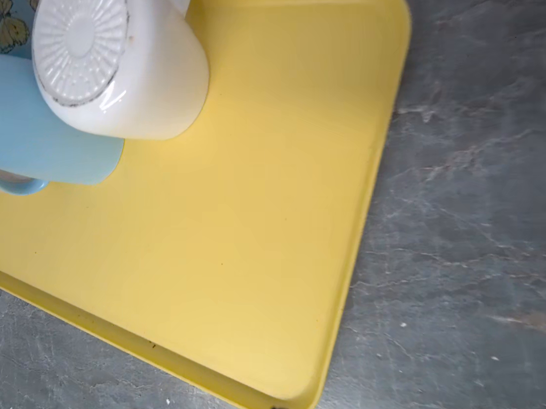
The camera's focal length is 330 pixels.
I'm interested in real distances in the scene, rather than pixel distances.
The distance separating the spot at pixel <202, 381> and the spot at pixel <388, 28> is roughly 252 mm.
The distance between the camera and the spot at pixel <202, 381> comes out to 239 mm.
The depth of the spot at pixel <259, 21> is 240 mm.
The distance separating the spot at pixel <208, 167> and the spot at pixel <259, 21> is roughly 99 mm.
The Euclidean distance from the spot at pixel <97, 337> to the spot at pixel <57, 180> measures 131 mm.
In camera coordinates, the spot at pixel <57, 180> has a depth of 240 mm.
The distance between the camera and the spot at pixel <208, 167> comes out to 249 mm.
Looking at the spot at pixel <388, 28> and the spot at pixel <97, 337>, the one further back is the spot at pixel <97, 337>.
